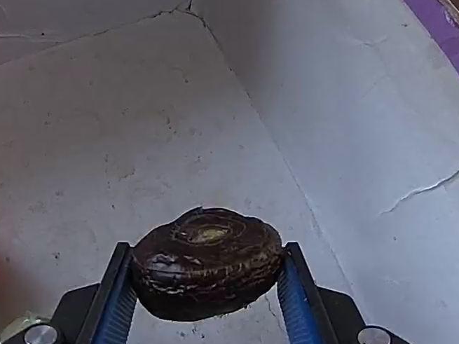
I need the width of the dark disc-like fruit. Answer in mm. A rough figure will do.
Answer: 39 millimeters
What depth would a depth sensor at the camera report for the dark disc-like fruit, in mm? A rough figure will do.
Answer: 102 millimeters
